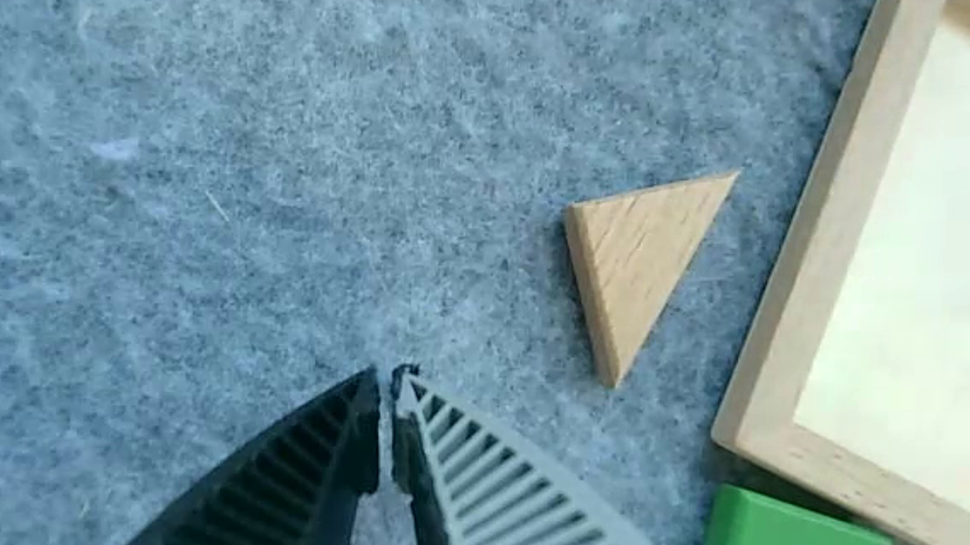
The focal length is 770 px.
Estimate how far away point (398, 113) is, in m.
0.143
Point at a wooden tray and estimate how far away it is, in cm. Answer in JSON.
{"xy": [846, 399], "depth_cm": 15.2}
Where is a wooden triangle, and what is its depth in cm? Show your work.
Pixel: (635, 240)
Edges: (566, 219), (677, 281)
Span in the image = sqrt((677 - 566)^2 + (281 - 219)^2) = 127 px
Actual span: about 2.3 cm
Distance = focal length * actual span / span in the image = 770 * 2.3 / 127 = 13.9 cm
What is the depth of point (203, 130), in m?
0.136
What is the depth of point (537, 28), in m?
0.150
